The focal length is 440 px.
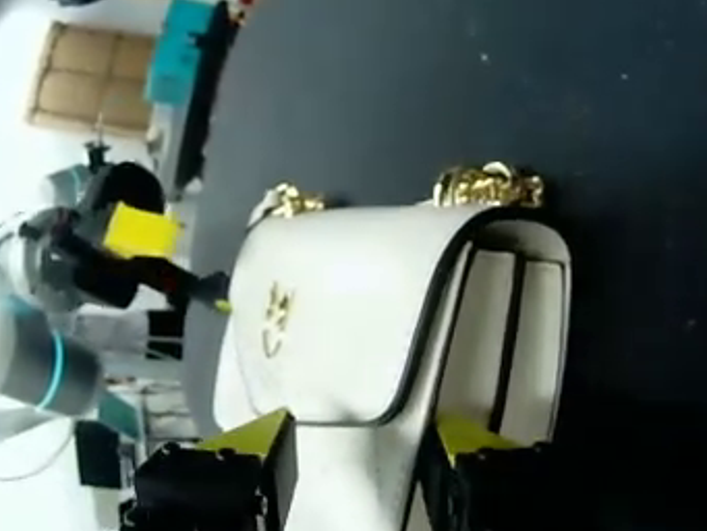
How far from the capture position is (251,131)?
49.1cm

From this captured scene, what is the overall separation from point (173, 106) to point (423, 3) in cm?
162.7

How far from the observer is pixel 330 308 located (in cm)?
13.9

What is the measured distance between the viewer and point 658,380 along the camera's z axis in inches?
3.76

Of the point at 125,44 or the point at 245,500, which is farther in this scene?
the point at 125,44

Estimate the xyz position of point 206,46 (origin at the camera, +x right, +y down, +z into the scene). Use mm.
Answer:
(-488, -715, 1262)

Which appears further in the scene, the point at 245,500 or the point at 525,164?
the point at 525,164

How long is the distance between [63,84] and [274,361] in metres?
3.374

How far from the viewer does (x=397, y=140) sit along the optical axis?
8.75 inches

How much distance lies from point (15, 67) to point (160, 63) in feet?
7.531

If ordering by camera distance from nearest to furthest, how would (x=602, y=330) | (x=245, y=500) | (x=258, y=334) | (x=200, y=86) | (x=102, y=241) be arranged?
(x=245, y=500) < (x=602, y=330) < (x=258, y=334) < (x=102, y=241) < (x=200, y=86)

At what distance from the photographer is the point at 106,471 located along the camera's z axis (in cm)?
246.8

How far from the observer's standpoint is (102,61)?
2.598 meters

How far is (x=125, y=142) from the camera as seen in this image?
272.8 cm

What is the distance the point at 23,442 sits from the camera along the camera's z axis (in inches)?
89.96

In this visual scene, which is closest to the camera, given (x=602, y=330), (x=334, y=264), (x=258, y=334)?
(x=602, y=330)

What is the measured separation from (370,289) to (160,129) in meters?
1.880

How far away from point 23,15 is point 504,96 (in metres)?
3.858

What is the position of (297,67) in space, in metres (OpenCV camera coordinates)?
(-0.054, -0.188, 0.386)

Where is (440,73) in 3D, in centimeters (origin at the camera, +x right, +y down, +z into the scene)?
(4.2, -9.2, 19.5)

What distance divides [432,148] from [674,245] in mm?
122

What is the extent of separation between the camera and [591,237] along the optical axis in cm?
12.1

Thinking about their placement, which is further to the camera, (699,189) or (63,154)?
(63,154)
